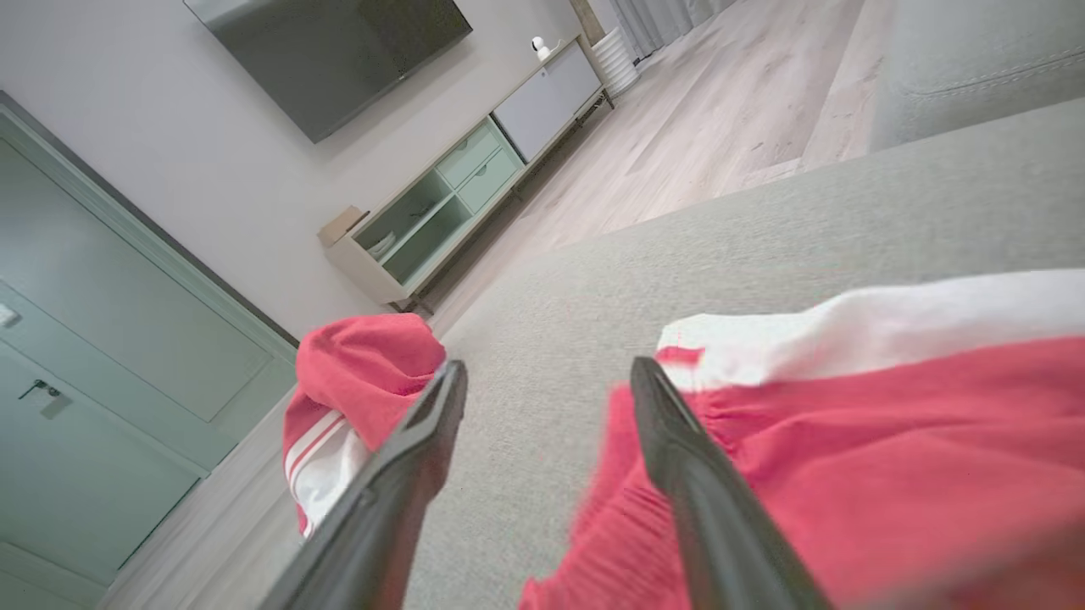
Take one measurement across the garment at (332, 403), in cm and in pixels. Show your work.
Real span ≈ 15.9 cm
Edge pixels: (284, 465), (404, 313)
Span in the image = sqrt((404 - 284)^2 + (465 - 313)^2) = 194 px
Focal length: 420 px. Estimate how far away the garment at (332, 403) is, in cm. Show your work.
Distance = focal length * real span / span in the image = 420 * 15.9 / 194 = 34.4 cm
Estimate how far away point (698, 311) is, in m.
0.227
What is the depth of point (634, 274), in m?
0.310
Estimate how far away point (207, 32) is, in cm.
168.9
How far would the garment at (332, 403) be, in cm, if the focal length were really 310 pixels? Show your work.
Distance = focal length * real span / span in the image = 310 * 15.9 / 194 = 25.4 cm
